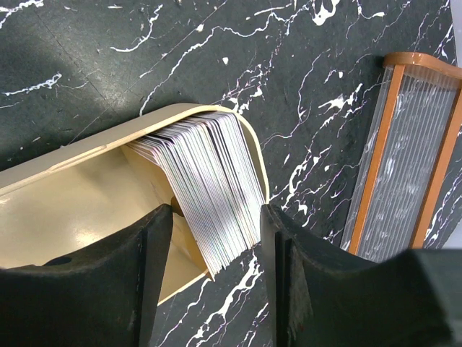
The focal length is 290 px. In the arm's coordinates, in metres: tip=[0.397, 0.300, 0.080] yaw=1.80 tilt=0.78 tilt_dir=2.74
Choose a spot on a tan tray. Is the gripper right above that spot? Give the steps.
Tan tray: at (76, 194)
Spot straight below the gripper: (214, 207)
Gap right in the picture: about -0.062 m
Gap up in the picture: about 0.001 m
Picture right, in the arm's axes = (cos(yaw), sin(yaw)) = (cos(1.80), sin(1.80)) = (-0.227, 0.974)
Picture up, in the arm's axes = (-sin(yaw), cos(yaw)) = (-0.974, -0.227)
Move = gap right * picture right + gap up * picture up = -0.062 * (-0.227, 0.974) + 0.001 * (-0.974, -0.227) = (0.013, -0.061) m
Target = tip + move = (0.397, 0.300) + (0.013, -0.061) = (0.410, 0.239) m
Distance to move = sqrt(0.013^2 + (-0.061)^2) = 0.062 m
Lined up (within 0.02 m)? 0.062 >= 0.02, so no
